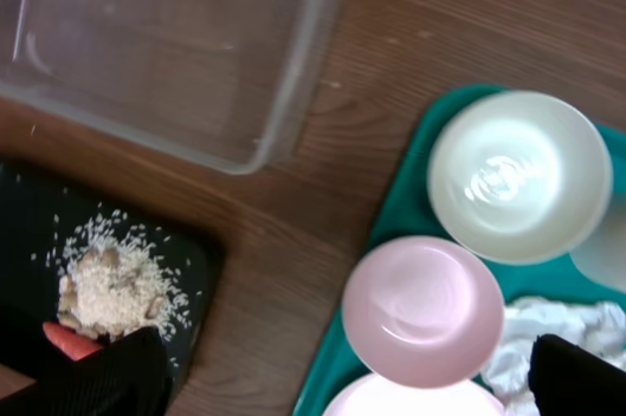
**Question:** The carrot within 30 centimeters of the fingers' ends?
**Answer:** No

